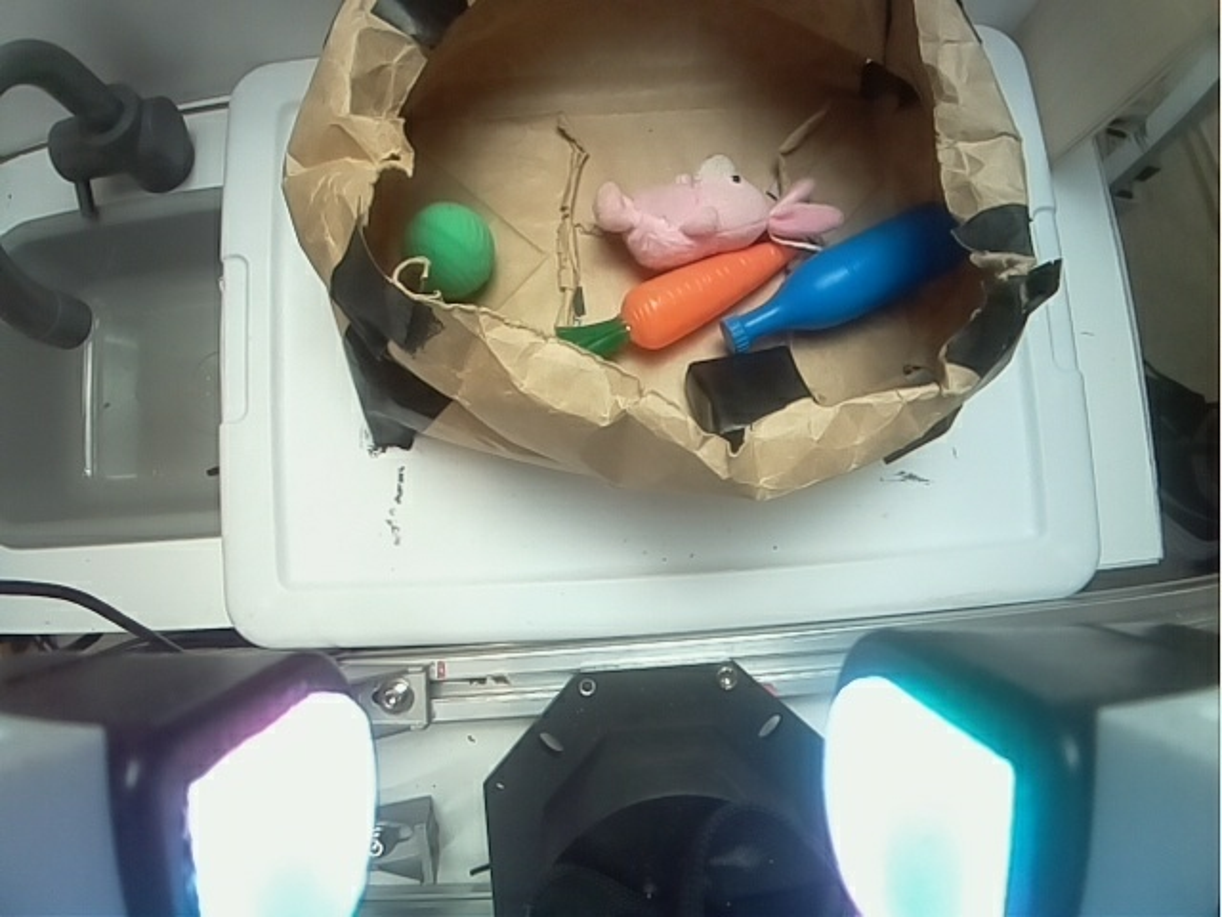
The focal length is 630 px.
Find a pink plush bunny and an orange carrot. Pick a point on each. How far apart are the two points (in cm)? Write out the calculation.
Pink plush bunny: at (694, 218), depth ≈ 26.2 cm
Orange carrot: at (684, 297), depth ≈ 27.7 cm
Gap across the image ≈ 2.9 cm
Depth gap = 27.7 - 26.2 = 1.5 cm
Distance = √(gap across the image² + depth gap²) = √(2.9² + 1.5²) = 3.3 cm
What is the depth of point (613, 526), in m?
0.287
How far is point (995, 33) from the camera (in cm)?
29.6
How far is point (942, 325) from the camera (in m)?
0.271
